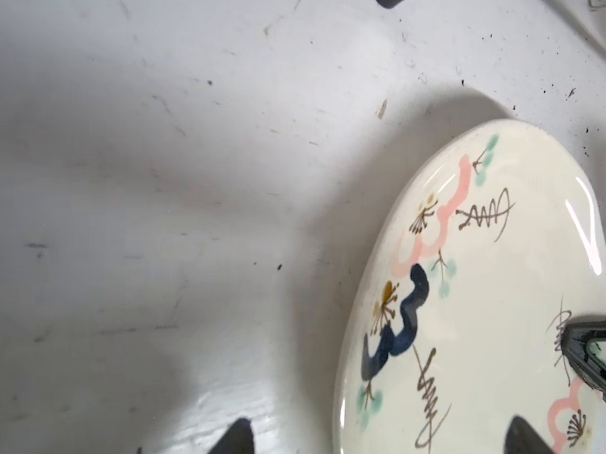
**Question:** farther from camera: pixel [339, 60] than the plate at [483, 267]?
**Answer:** no

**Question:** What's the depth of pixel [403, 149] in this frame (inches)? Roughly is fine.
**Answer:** about 6 in

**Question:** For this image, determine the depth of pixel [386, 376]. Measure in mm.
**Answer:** about 143 mm

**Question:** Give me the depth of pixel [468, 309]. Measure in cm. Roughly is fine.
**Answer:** about 17 cm

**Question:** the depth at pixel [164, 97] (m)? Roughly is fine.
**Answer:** about 0.11 m

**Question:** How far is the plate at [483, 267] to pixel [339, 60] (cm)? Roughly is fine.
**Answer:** about 11 cm

